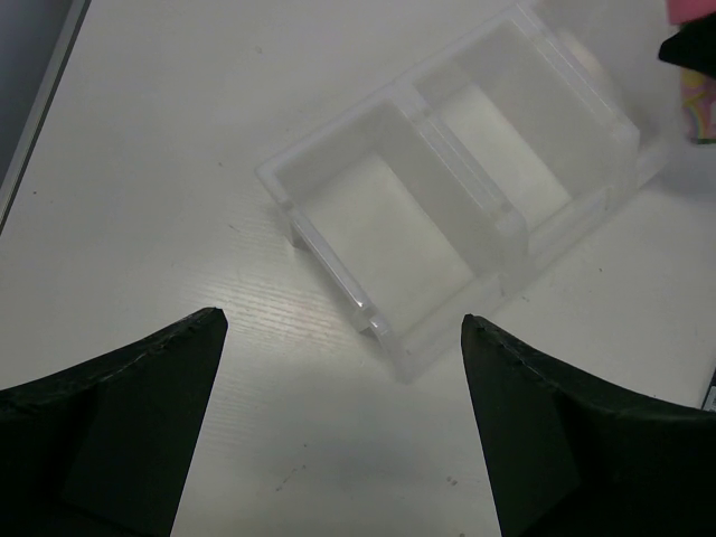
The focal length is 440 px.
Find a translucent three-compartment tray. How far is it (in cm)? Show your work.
Location: (449, 187)
Opposite edges: (420, 64), (549, 263)
Size in the image = sqrt((549 - 420)^2 + (263 - 64)^2) = 237 px
Actual size ≈ 18.6 cm
Distance from the camera = focal length * actual size / size in the image = 440 * 18.6 / 237 = 34.5 cm
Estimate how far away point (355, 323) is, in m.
0.36
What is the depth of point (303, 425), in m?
0.34
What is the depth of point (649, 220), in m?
0.40
